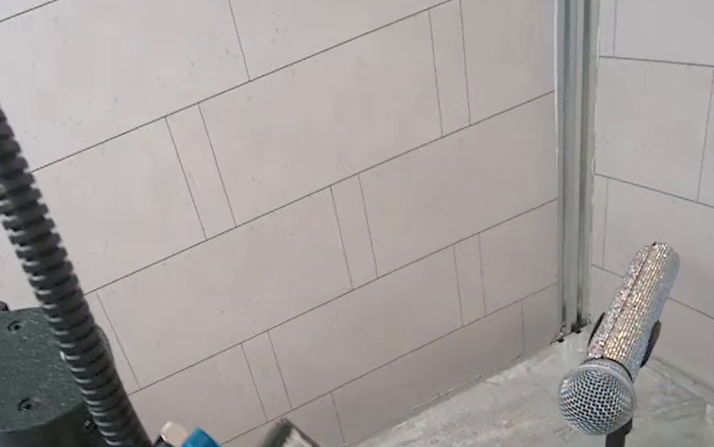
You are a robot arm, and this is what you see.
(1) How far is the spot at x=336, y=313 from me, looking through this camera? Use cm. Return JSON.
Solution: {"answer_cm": 81.7}
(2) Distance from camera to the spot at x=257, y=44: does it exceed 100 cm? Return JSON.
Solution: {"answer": false}
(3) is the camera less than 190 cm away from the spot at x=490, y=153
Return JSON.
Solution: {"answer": true}
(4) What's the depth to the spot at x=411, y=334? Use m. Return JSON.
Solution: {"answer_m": 0.879}
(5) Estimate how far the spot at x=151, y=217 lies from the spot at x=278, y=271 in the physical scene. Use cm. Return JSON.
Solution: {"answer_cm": 16.8}
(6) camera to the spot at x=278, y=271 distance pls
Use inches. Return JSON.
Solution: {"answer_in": 30.1}
